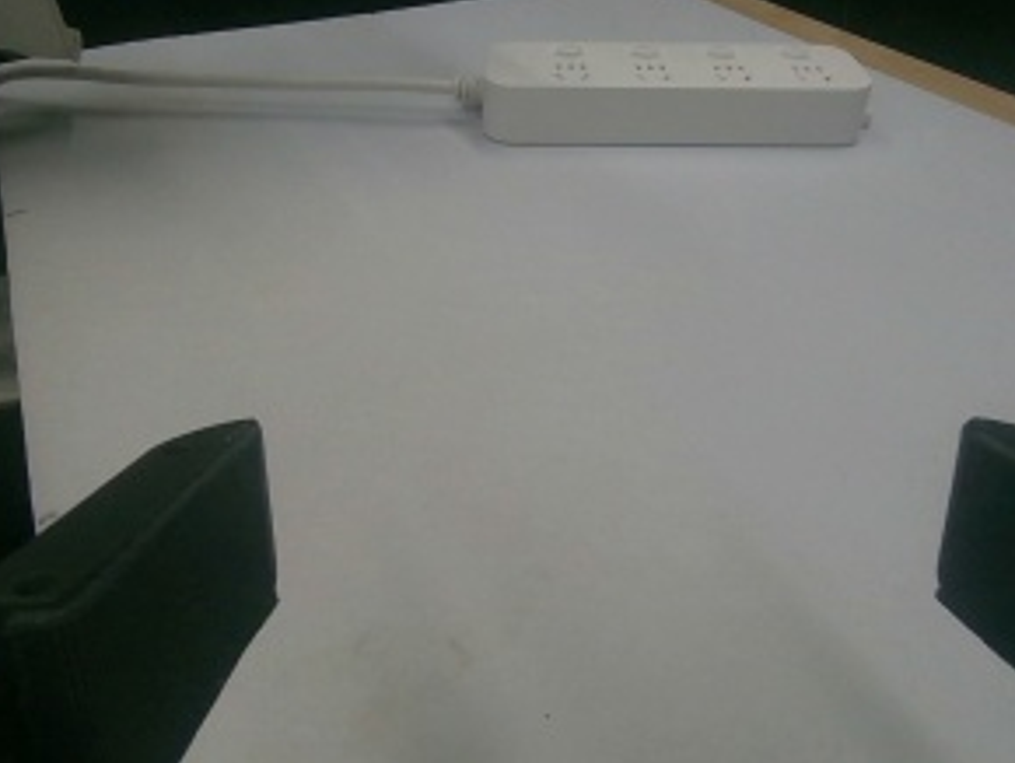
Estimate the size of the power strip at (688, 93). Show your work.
True size: about 19.3 cm
Endpoints: (481, 91), (866, 95)
Size in the image = sqrt((866 - 481)^2 + (95 - 91)^2) = 385 px
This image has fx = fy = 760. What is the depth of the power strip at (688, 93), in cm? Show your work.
Depth = focal length * true size / size in the image = 760 * 19.3 / 385 = 38.1 cm
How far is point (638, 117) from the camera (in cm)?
38.4
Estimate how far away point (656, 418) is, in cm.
24.5
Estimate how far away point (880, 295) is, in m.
0.300
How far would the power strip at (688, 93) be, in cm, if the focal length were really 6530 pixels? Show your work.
Depth = focal length * true size / size in the image = 6530 * 19.3 / 385 = 327.3 cm
